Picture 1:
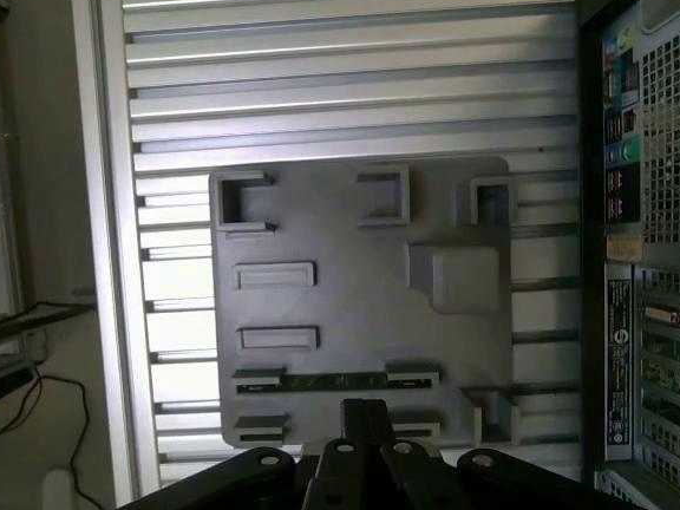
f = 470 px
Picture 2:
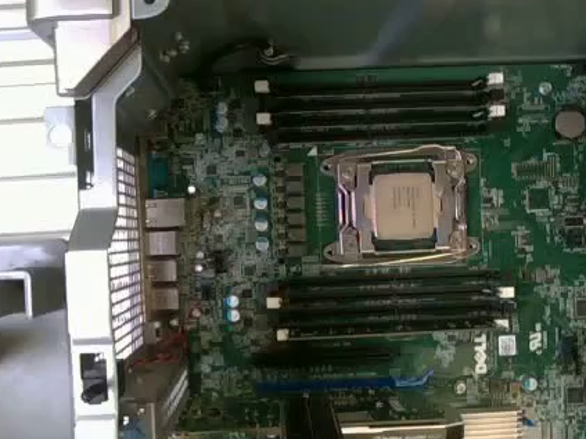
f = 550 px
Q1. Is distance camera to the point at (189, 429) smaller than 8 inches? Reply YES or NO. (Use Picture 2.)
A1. NO

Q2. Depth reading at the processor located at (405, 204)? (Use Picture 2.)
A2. 14.0 inches

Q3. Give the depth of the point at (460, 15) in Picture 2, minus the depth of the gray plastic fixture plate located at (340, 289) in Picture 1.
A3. -2.0 inches

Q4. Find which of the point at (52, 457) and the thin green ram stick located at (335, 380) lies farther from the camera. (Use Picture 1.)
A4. The point at (52, 457)

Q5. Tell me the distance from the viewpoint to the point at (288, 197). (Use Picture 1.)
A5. 13.3 inches

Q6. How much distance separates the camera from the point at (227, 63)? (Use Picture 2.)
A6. 13.3 inches

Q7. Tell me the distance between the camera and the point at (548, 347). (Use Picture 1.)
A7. 13.7 inches

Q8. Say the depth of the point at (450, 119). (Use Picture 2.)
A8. 14.3 inches

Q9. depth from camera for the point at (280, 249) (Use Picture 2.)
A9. 14.1 inches

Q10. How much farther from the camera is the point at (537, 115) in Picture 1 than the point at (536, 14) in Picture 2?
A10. 2.1 inches

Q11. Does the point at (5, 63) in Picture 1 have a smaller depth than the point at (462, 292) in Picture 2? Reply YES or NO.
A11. NO

